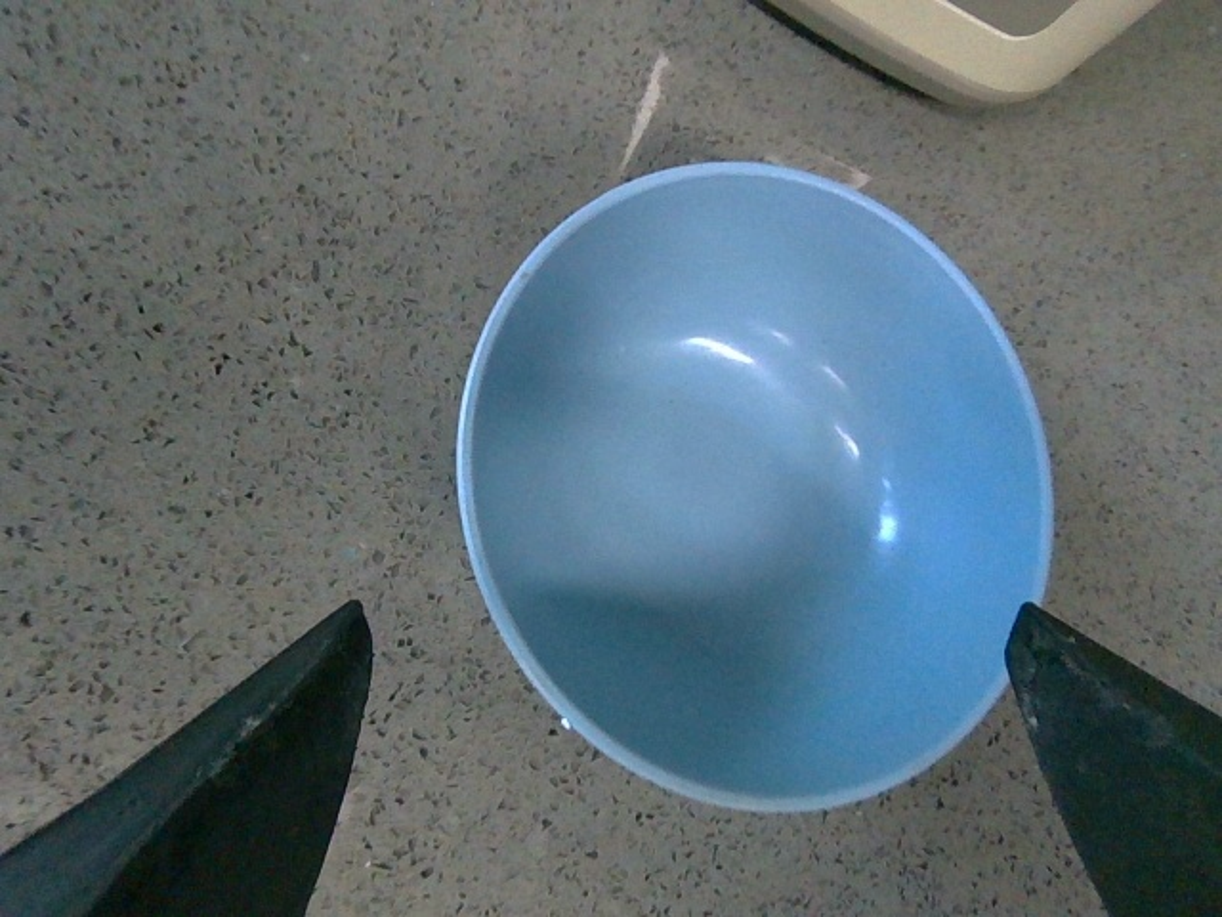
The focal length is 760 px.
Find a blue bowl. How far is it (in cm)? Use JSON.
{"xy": [757, 482], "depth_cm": 21.1}
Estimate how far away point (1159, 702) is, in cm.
7.9
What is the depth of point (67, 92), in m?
0.182
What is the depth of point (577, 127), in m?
0.222
